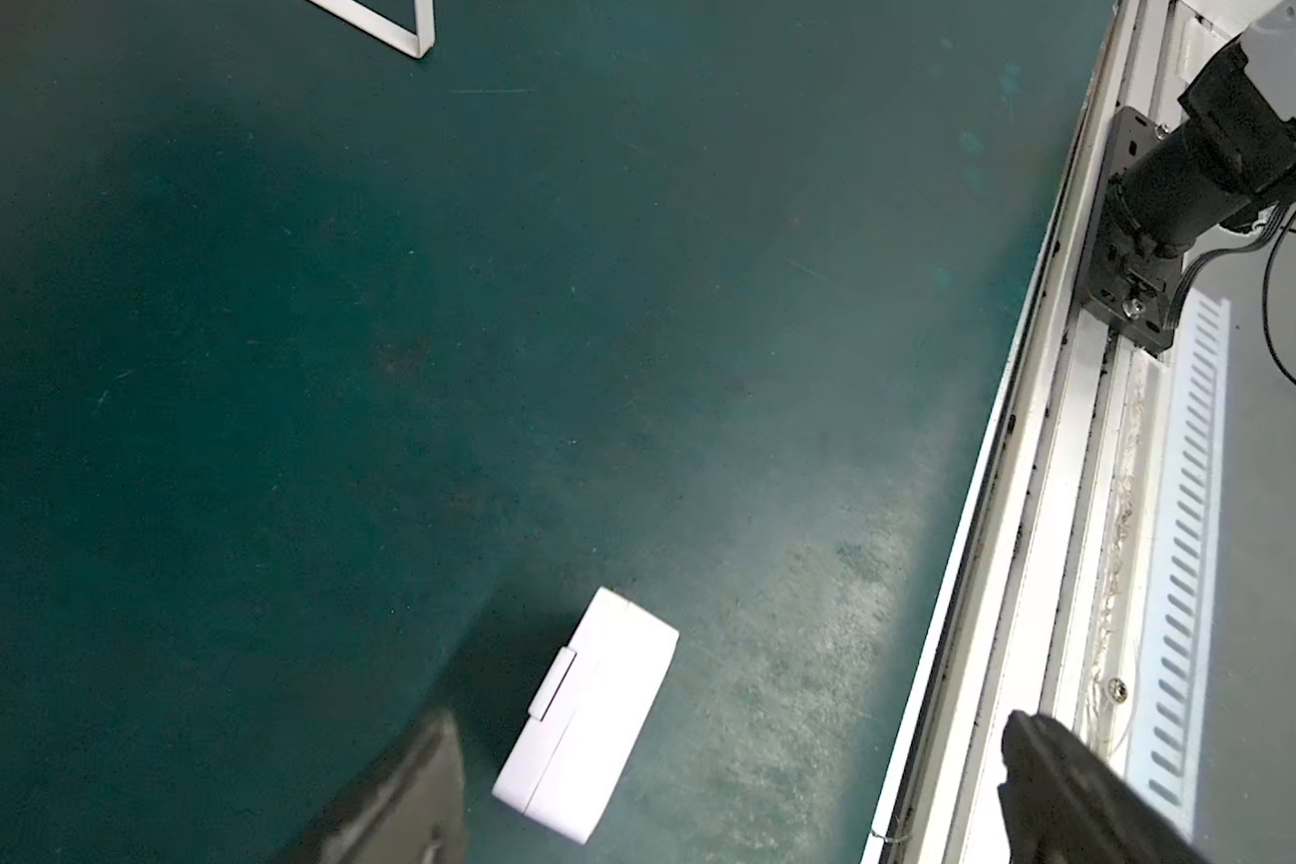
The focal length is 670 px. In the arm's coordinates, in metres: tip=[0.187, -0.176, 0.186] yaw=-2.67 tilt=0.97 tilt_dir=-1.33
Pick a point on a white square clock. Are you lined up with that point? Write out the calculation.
White square clock: at (592, 725)
Spot straight below the gripper: (614, 746)
Error right in the picture ≈ -0.007 m
Error up in the picture ≈ 0.005 m
Picture right, in the arm's axes = (cos(yaw), sin(yaw)) = (cos(-2.67), sin(-2.67)) = (-0.891, -0.454)
Picture up, in the arm's axes = (-sin(yaw), cos(yaw)) = (0.454, -0.891)
Move = error right × picture right + error up × picture up = -0.007 × (-0.891, -0.454) + 0.005 × (0.454, -0.891) = (0.009, -0.001) m
Target = tip + move = (0.187, -0.176) + (0.009, -0.001) = (0.196, -0.177) m
Distance to move = √(0.009² + (-0.001)²) = 0.009 m
Lined up (within 0.02 m)? 0.009 < 0.02, so yes
